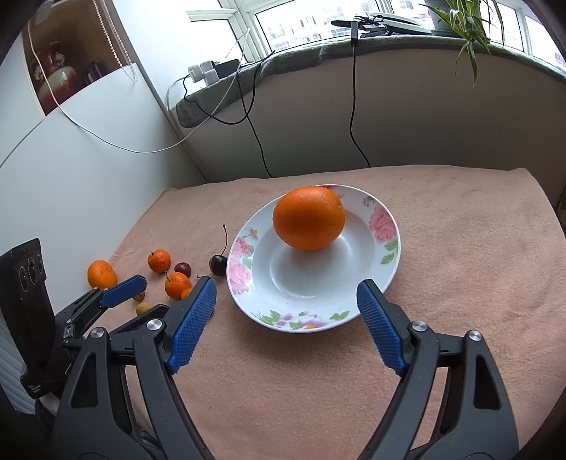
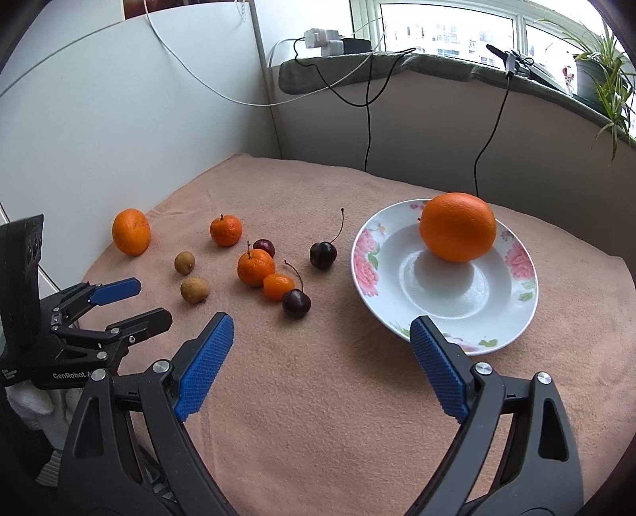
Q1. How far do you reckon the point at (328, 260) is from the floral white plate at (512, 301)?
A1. approx. 17.8 centimetres

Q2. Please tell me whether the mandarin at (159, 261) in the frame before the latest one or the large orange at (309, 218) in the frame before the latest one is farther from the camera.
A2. the mandarin

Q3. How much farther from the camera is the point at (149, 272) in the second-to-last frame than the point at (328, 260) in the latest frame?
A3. 9.1 centimetres

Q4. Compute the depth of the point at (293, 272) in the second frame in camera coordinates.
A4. approx. 24.5 centimetres

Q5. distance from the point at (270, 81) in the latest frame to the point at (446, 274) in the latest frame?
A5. approx. 57.2 centimetres

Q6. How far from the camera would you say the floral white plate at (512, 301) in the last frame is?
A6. approx. 15.9 centimetres

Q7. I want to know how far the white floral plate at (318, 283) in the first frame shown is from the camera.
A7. approx. 20.9 centimetres

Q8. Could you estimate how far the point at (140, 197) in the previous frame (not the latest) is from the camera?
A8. approx. 47.7 centimetres

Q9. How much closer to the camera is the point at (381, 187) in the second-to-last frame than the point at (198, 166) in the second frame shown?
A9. 17.0 centimetres

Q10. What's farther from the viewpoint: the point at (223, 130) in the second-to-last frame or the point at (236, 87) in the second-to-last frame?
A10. the point at (223, 130) in the second-to-last frame

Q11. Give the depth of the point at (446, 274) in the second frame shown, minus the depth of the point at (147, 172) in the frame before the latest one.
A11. -28.1 centimetres

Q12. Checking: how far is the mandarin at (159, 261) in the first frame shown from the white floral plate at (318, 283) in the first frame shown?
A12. approx. 24.9 centimetres

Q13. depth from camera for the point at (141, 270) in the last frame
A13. approx. 27.7 centimetres

